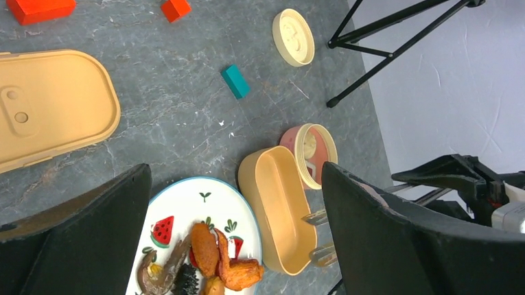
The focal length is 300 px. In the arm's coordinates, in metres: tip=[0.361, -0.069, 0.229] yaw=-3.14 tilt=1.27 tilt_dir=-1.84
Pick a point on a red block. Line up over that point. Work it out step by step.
Red block: pixel (40, 1)
Going straight down, the gripper lands at: (101, 194)
Gap right in the image ≈ -0.086 m
Gap up in the image ≈ 0.174 m
Image right, in the arm's axes = (cos(yaw), sin(yaw)) = (cos(-3.14), sin(-3.14)) = (-1.000, -0.002)
Image up, in the arm's axes = (-sin(yaw), cos(yaw)) = (0.002, -1.000)
Move = gap right × image right + gap up × image up = -0.086 × (-1.000, -0.002) + 0.174 × (0.002, -1.000) = (0.086, -0.174) m
New position = tip + move = (0.361, -0.069) + (0.086, -0.174) = (0.447, -0.243) m
Distance to move = √(0.086² + (-0.174)²) = 0.194 m
Lined up already (within 0.02 m)? 0.194 ≥ 0.02, so no
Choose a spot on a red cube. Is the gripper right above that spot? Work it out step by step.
Red cube: pixel (176, 7)
Going straight down, the gripper lands at: (101, 194)
Gap right in the image ≈ 0.056 m
Gap up in the image ≈ 0.244 m
Image right, in the arm's axes = (cos(yaw), sin(yaw)) = (cos(-3.14), sin(-3.14)) = (-1.000, -0.002)
Image up, in the arm's axes = (-sin(yaw), cos(yaw)) = (0.002, -1.000)
Move = gap right × image right + gap up × image up = 0.056 × (-1.000, -0.002) + 0.244 × (0.002, -1.000) = (-0.056, -0.244) m
New position = tip + move = (0.361, -0.069) + (-0.056, -0.244) = (0.305, -0.313) m
Distance to move = √((-0.056)² + (-0.244)²) = 0.250 m
Lined up (within 0.02 m)? 0.250 ≥ 0.02, so no
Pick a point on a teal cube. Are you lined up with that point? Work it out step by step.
Teal cube: pixel (236, 80)
Going straight down, the gripper lands at: (101, 194)
Gap right in the image ≈ 0.177 m
Gap up in the image ≈ 0.183 m
Image right, in the arm's axes = (cos(yaw), sin(yaw)) = (cos(-3.14), sin(-3.14)) = (-1.000, -0.002)
Image up, in the arm's axes = (-sin(yaw), cos(yaw)) = (0.002, -1.000)
Move = gap right × image right + gap up × image up = 0.177 × (-1.000, -0.002) + 0.183 × (0.002, -1.000) = (-0.177, -0.183) m
New position = tip + move = (0.361, -0.069) + (-0.177, -0.183) = (0.184, -0.252) m
Distance to move = √((-0.177)² + (-0.183)²) = 0.255 m
Lined up (within 0.02 m)? 0.255 ≥ 0.02, so no
